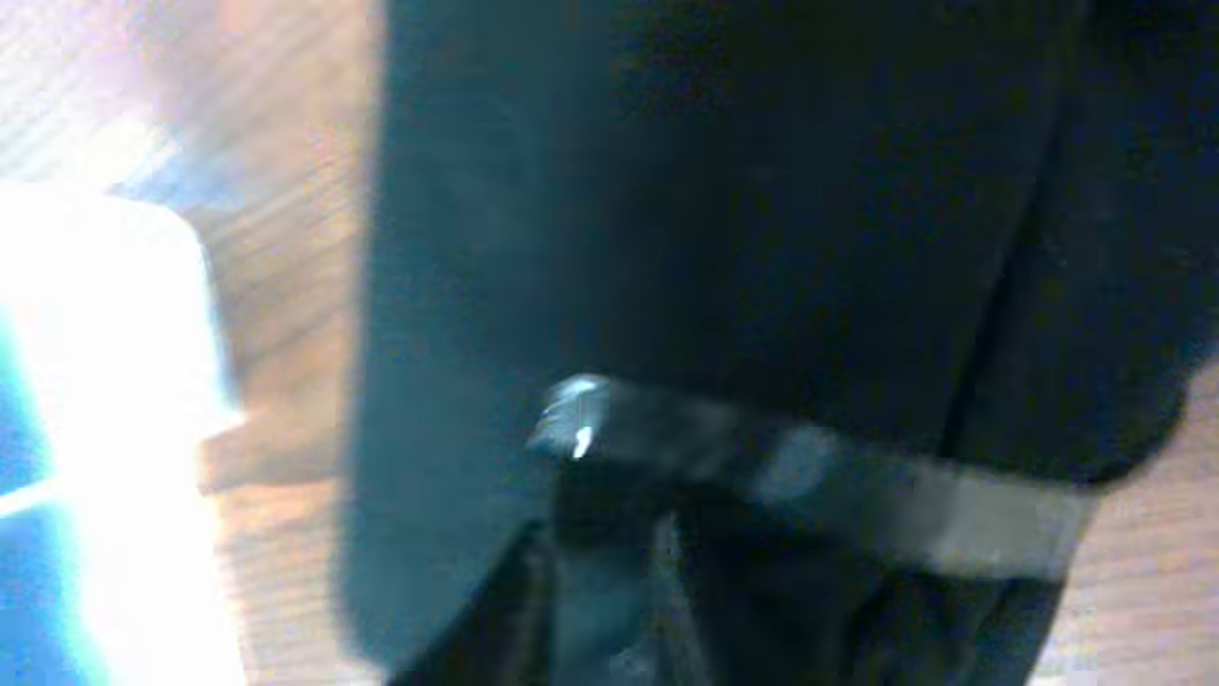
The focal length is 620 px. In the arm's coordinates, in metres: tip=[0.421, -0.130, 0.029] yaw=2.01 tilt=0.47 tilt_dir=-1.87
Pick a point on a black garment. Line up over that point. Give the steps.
Black garment: at (840, 212)
Spot straight below the gripper: (627, 536)
Error right in the picture ≈ 0.031 m
Error up in the picture ≈ 0.055 m
Picture right, in the arm's axes = (cos(yaw), sin(yaw)) = (cos(2.01), sin(2.01)) = (-0.425, 0.905)
Picture up, in the arm's axes = (-sin(yaw), cos(yaw)) = (-0.905, -0.425)
Move = error right × picture right + error up × picture up = 0.031 × (-0.425, 0.905) + 0.055 × (-0.905, -0.425) = (-0.063, 0.005) m
New position = tip + move = (0.421, -0.130) + (-0.063, 0.005) = (0.358, -0.125) m
Length of the move = √((-0.063)² + 0.005²) = 0.063 m
Lined up already (within 0.02 m)? 0.063 ≥ 0.02, so no
